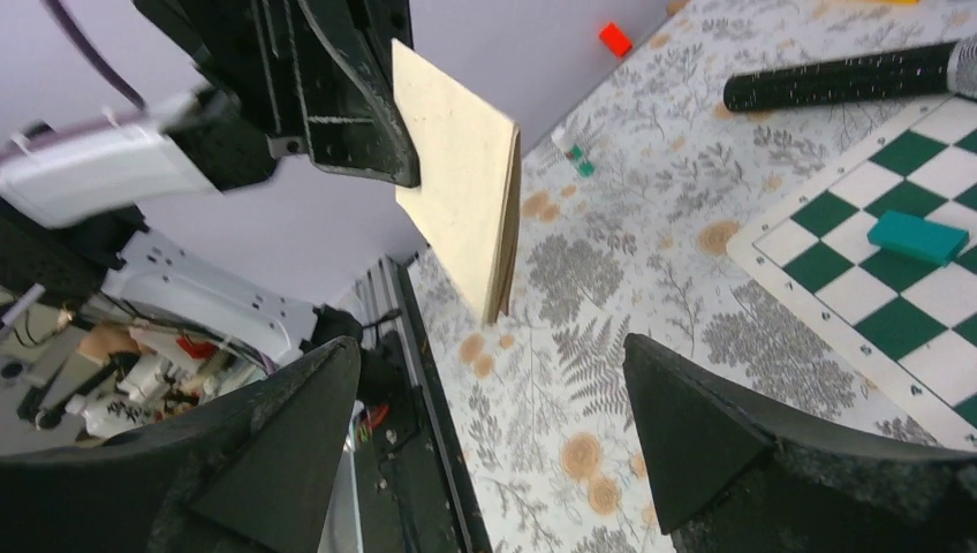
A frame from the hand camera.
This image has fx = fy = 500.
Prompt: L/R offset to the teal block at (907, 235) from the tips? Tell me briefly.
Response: It comes to 11.5 inches to the right.

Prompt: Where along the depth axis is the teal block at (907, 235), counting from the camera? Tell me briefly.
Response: 13.7 inches, roughly.

